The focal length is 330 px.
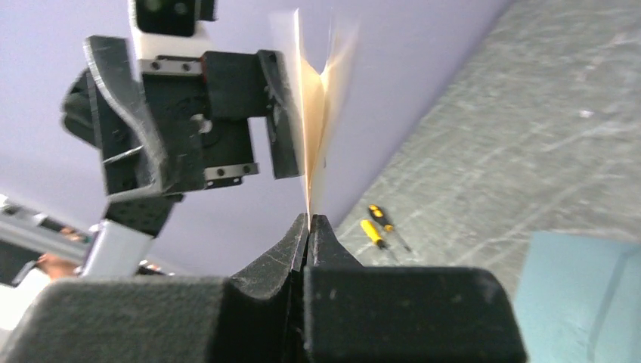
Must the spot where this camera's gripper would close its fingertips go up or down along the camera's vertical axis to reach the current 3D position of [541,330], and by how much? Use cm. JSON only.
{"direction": "down", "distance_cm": 14.8}

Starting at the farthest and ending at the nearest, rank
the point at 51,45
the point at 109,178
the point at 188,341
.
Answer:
the point at 51,45 → the point at 109,178 → the point at 188,341

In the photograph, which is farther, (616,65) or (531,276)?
(616,65)

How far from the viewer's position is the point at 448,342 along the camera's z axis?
0.029 meters

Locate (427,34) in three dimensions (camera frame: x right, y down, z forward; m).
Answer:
(0.220, -0.316, 0.709)

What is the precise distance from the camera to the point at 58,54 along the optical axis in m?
0.590

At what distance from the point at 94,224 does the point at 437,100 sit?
0.812 m

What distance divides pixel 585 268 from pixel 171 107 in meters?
0.439

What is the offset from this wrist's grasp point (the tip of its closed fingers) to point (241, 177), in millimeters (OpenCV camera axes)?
(-61, -21, 109)

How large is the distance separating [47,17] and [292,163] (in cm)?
64.0

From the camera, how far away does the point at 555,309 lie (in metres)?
0.357

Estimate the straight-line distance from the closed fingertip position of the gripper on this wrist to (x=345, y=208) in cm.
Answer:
66.8

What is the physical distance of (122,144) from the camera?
203 mm

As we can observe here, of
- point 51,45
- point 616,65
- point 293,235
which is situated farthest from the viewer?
point 51,45

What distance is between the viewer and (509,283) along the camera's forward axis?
41.2cm

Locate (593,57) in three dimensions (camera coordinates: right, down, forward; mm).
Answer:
(395, -182, 480)

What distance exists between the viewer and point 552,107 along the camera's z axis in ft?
1.608

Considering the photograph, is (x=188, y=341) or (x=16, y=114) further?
(x=16, y=114)

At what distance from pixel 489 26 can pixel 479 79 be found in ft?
0.576

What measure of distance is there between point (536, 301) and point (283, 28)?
0.599 m

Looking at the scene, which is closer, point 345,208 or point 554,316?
point 554,316

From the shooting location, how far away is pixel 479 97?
63.4 centimetres

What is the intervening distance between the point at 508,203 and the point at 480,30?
0.466 m

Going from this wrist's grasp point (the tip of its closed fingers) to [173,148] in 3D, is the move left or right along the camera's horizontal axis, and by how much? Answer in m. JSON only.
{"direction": "left", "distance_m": 0.098}

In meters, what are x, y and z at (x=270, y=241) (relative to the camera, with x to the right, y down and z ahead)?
(-0.136, 0.149, 0.795)

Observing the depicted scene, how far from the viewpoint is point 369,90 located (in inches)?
28.39

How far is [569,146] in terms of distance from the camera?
440 mm
